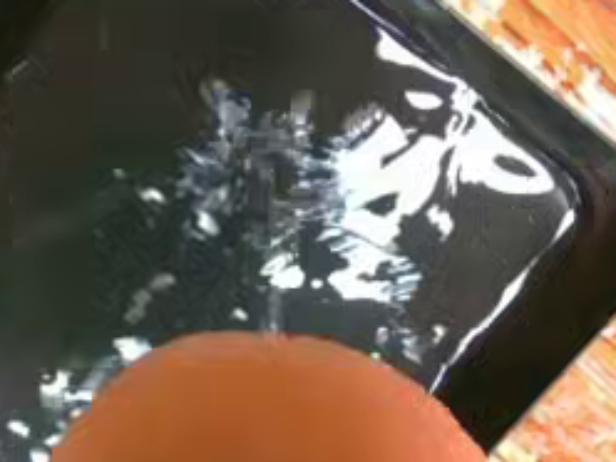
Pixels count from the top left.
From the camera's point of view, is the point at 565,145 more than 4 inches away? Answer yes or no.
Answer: yes
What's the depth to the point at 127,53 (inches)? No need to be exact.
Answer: 9
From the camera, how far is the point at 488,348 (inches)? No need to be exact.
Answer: 10
